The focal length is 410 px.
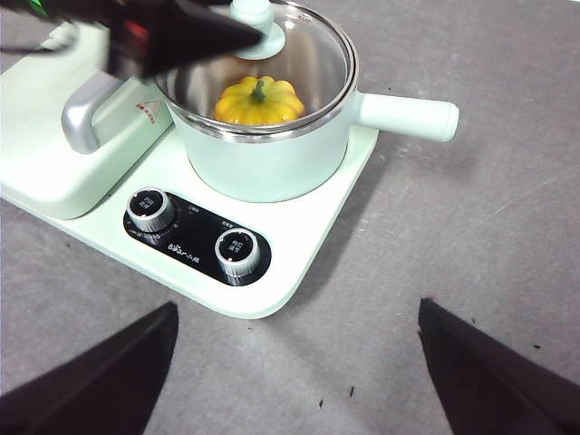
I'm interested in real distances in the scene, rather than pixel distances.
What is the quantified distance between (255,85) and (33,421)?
0.330m

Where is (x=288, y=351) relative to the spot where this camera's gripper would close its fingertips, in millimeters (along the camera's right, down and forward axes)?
(-8, 84, 221)

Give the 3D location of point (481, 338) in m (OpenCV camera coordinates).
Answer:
(0.042, 0.028, 0.095)

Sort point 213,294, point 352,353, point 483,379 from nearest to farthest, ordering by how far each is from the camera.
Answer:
point 483,379 < point 213,294 < point 352,353

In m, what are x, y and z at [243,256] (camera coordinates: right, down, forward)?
(-0.041, 0.030, 0.308)

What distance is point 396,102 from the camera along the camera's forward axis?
0.327m

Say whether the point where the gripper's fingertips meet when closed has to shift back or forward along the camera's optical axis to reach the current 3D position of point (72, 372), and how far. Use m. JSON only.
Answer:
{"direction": "back", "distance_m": 0.041}

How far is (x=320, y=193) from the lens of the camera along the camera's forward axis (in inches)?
14.25

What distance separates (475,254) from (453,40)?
0.327m

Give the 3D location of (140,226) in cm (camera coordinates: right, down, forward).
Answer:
(-12.7, 0.8, 33.2)

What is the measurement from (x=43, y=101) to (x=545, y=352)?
492mm

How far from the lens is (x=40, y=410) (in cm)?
7.0

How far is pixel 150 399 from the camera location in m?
0.105

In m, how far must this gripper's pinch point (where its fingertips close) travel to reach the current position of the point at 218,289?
0.202

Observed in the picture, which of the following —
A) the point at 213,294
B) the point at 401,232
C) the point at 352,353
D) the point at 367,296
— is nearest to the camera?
the point at 213,294

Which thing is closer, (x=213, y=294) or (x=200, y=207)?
(x=213, y=294)

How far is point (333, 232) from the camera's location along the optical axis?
0.404 meters

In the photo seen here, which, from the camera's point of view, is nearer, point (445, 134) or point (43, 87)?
point (445, 134)

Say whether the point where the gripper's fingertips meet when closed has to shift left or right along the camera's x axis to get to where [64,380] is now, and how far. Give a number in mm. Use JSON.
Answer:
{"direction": "left", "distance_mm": 46}

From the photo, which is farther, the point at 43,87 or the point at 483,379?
the point at 43,87

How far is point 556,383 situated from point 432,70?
20.41 inches

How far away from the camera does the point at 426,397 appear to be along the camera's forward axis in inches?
12.81

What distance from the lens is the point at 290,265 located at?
32.5cm

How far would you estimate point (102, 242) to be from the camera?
13.26 inches

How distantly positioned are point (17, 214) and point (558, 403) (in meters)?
0.479

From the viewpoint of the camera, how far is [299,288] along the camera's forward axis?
0.373 m

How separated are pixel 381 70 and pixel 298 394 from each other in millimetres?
403
